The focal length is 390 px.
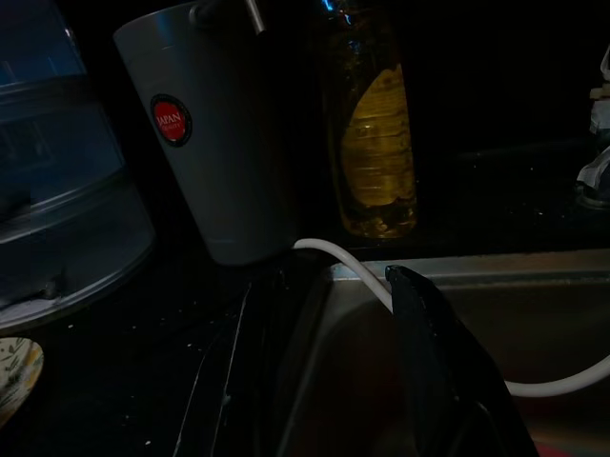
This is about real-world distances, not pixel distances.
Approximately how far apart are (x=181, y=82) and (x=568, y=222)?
0.360 metres

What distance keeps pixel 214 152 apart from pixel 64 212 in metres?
0.163

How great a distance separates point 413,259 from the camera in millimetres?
363

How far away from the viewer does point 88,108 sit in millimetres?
406

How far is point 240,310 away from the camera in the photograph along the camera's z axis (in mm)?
96

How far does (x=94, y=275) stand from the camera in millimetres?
412

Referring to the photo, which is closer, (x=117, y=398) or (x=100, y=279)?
(x=117, y=398)

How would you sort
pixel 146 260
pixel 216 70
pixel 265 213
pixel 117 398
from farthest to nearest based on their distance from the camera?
pixel 146 260
pixel 265 213
pixel 216 70
pixel 117 398

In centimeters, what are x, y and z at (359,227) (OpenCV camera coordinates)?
(5.8, 0.4, 40.3)

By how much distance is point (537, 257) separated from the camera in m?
0.326

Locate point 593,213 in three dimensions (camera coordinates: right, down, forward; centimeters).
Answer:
(25.7, -0.8, 33.4)

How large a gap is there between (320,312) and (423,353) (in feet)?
0.888

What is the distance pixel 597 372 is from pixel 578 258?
0.093m

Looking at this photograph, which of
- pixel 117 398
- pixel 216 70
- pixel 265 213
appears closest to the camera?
pixel 117 398

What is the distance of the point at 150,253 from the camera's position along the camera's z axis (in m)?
0.456

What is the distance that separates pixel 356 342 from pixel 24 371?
0.279m

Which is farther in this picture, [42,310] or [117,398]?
[42,310]

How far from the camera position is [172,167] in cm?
37.2

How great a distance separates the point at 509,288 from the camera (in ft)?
1.089

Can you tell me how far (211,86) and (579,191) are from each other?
1.162 feet

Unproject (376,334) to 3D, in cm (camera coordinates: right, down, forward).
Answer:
(6.6, 10.3, 34.9)

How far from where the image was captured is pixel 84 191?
14.94 inches
